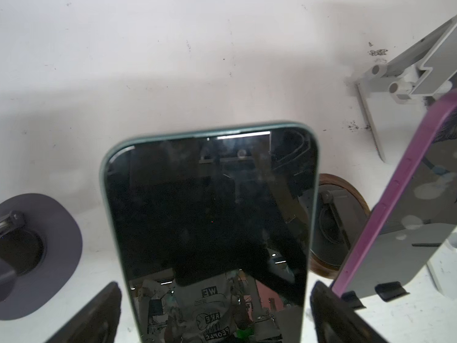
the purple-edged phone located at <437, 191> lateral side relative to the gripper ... right
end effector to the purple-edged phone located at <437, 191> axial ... 3.2 centimetres
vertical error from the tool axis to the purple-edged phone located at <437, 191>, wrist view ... up 2.9 centimetres
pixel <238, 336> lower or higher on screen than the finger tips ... lower
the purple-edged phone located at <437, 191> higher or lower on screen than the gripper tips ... higher
